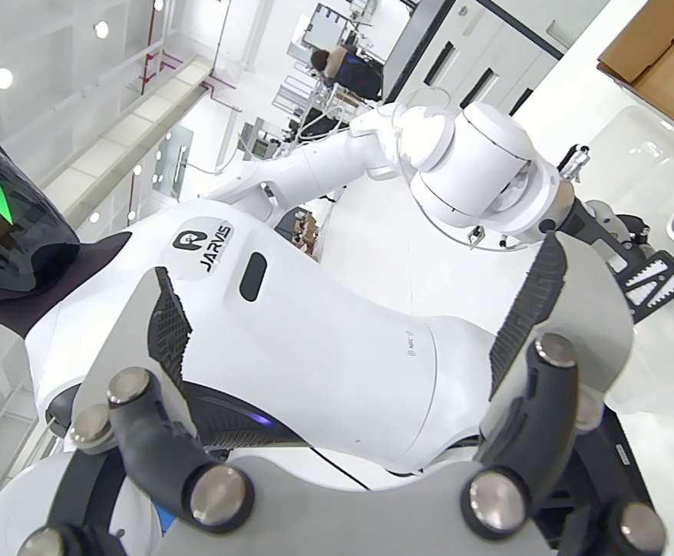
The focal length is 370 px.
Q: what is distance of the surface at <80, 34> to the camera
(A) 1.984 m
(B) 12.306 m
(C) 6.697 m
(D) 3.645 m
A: (D) 3.645 m
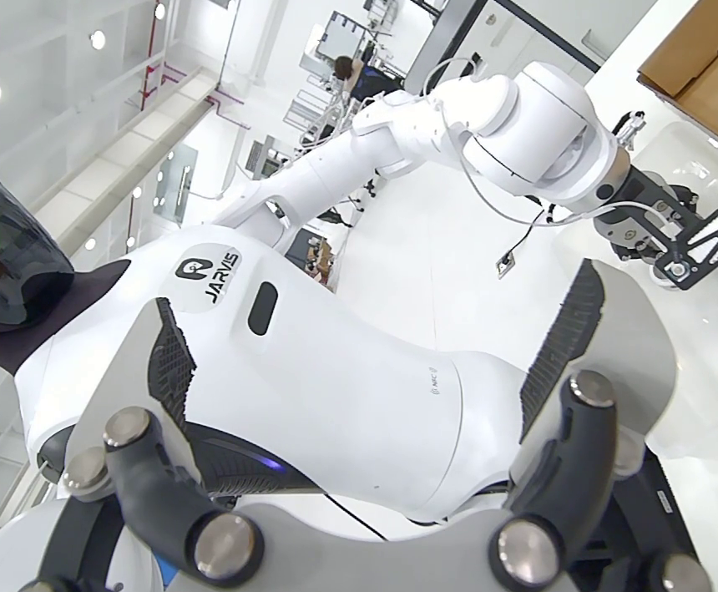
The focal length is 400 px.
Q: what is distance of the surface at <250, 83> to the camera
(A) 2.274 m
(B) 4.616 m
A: (B) 4.616 m
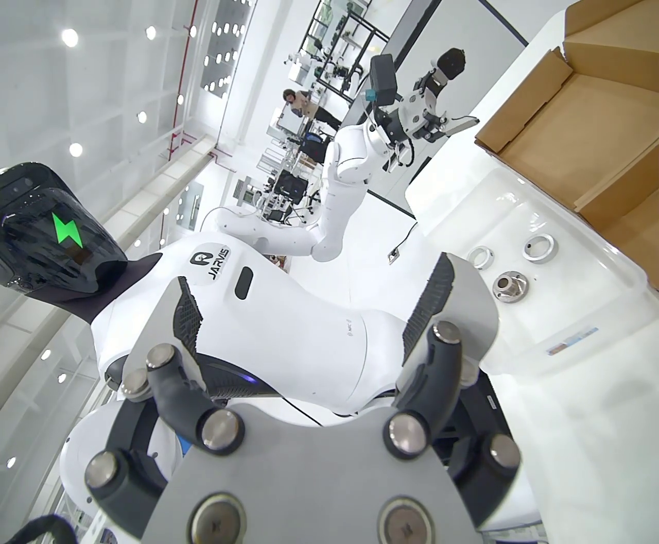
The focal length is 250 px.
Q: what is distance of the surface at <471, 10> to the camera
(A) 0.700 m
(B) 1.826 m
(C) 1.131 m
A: (A) 0.700 m
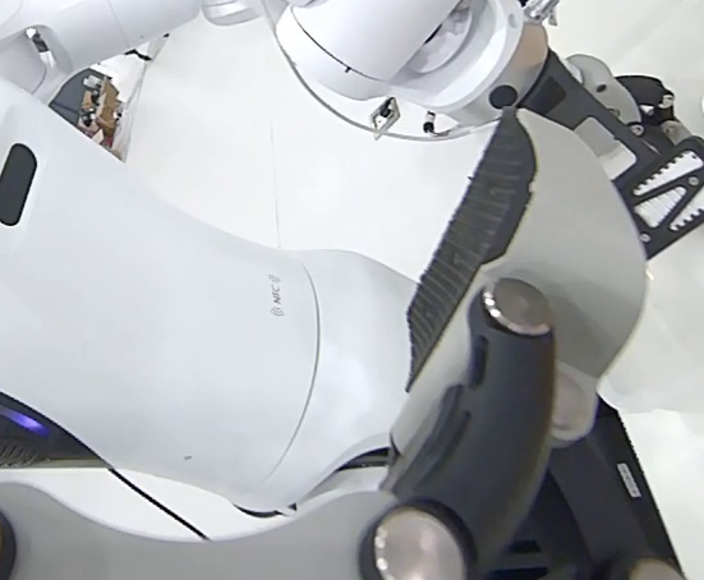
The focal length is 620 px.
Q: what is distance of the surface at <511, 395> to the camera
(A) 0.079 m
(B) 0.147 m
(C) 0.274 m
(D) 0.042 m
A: (A) 0.079 m
